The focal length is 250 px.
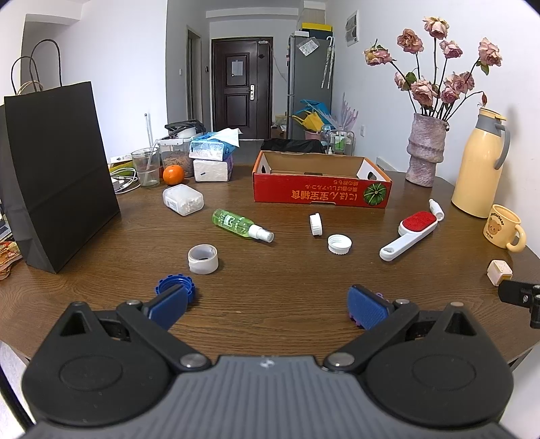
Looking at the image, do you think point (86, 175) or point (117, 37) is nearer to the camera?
point (86, 175)

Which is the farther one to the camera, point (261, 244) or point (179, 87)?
point (179, 87)

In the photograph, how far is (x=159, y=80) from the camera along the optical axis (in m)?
2.366

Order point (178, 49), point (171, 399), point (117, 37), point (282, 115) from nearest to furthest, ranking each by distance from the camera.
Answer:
1. point (171, 399)
2. point (117, 37)
3. point (178, 49)
4. point (282, 115)

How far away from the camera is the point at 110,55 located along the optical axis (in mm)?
2100

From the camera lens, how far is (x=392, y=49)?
123.8 cm

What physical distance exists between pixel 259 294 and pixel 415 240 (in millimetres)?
314

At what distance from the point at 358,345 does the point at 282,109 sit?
16.697ft

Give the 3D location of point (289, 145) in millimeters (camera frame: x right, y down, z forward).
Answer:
(152, -591, 1809)

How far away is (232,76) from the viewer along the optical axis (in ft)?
13.927

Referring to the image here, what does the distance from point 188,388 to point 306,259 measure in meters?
0.371

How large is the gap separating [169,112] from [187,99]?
0.774 meters

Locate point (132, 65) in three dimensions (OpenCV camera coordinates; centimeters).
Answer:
(-160.4, -188.6, 221.3)

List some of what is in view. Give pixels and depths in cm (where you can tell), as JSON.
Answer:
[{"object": "green spray bottle", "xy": [241, 225], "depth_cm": 45.1}, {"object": "blue cap", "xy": [174, 285]}, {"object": "worktop", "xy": [270, 277], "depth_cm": 37.1}, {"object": "black paper bag", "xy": [57, 176], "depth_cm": 33.8}, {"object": "purple cap", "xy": [380, 296]}]

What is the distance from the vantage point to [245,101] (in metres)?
4.505

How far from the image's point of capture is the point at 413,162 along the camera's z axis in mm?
744

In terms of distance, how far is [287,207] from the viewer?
1.882 feet

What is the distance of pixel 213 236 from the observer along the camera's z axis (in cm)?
46.6
